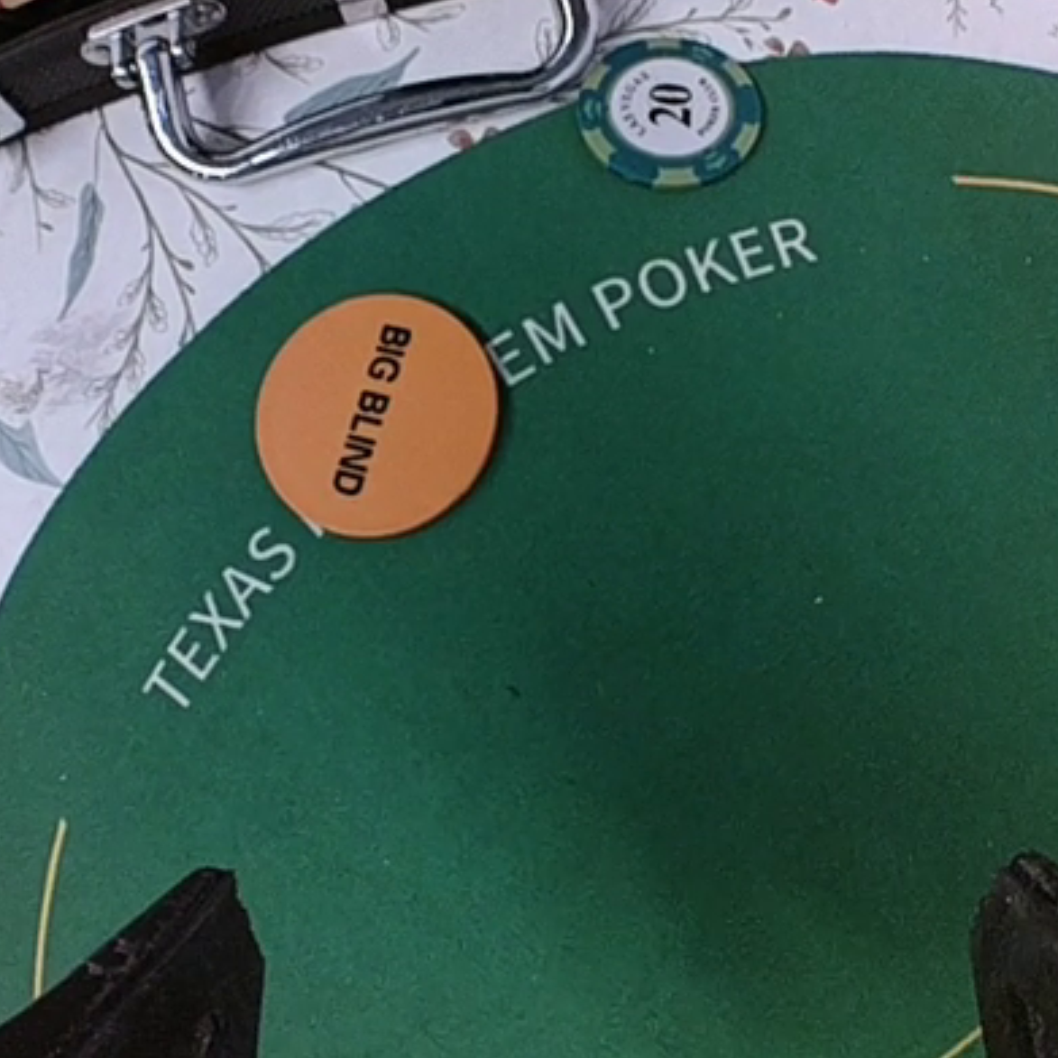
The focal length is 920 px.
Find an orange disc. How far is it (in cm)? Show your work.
Pixel: (380, 391)
Edge pixels: (378, 296), (378, 537)
Size in the image = 537 - 296 = 241 px
Physical size ≈ 4.8 cm
Distance from the camera = focal length · physical size / size in the image = 920 · 4.8 / 241 = 18.3 cm
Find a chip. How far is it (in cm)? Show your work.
Pixel: (669, 112)
Edge pixels: (577, 113), (761, 113)
Size in the image = 761 - 577 = 184 px
Physical size ≈ 4.0 cm
Distance from the camera = focal length · physical size / size in the image = 920 · 4.0 / 184 = 20.0 cm
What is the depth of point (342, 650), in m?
0.167
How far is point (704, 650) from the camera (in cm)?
16.6
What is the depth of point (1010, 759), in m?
0.160
